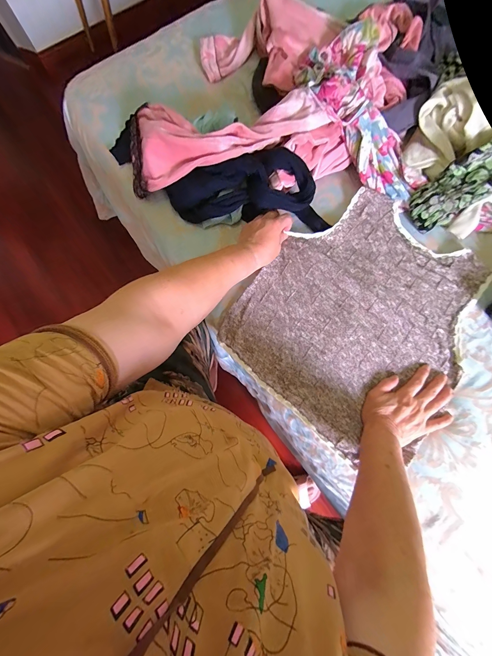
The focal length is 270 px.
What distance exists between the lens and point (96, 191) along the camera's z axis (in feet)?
3.322

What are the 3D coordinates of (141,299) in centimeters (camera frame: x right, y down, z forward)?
(-12.7, -3.4, 32.3)

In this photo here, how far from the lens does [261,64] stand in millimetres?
630

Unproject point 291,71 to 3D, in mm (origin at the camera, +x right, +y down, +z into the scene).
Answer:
(95, -539, 570)

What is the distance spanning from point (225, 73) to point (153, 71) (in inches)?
7.29

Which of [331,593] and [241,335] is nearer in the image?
[331,593]

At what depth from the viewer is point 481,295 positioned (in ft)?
1.696

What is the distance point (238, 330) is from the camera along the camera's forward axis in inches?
21.01

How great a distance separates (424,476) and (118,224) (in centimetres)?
134.3

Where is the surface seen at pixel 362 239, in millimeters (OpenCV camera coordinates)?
(240, -181, 550)

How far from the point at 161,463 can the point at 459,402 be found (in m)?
0.530

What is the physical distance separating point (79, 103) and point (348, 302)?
81.3 cm

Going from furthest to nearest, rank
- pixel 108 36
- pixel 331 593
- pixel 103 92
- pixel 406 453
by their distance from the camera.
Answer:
pixel 108 36, pixel 103 92, pixel 406 453, pixel 331 593

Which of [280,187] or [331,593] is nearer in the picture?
[331,593]

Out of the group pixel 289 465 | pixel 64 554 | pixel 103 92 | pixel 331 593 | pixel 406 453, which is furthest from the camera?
pixel 289 465

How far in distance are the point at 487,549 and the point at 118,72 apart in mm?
1253

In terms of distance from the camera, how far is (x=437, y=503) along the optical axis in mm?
442

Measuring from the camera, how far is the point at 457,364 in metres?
0.486

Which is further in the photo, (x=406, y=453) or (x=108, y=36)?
(x=108, y=36)

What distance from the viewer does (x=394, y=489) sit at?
0.343 metres

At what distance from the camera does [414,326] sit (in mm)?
506

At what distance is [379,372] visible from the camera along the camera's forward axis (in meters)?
0.497

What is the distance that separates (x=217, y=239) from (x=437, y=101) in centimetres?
51.8
